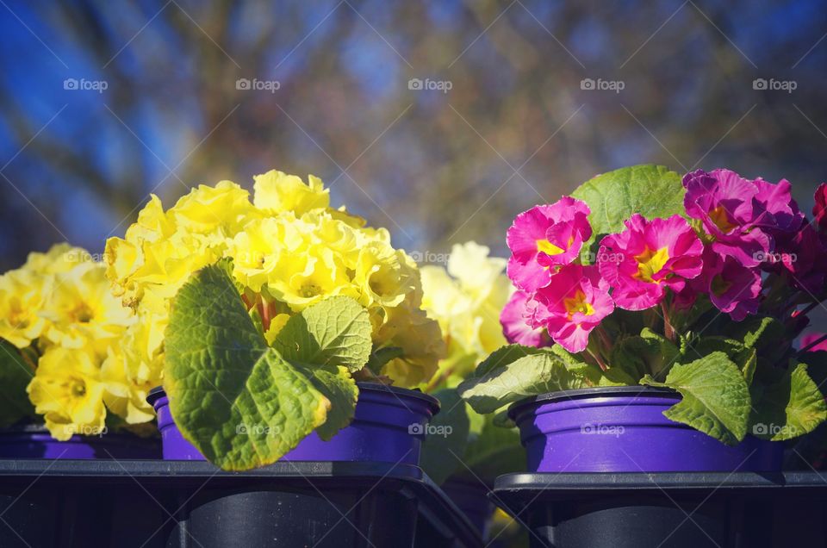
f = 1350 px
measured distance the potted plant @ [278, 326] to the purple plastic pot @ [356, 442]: 53 mm
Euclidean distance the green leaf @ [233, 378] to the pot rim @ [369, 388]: 56 mm
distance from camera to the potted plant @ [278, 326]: 496 mm
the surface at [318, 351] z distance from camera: 486 mm
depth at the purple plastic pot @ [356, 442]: 481 mm
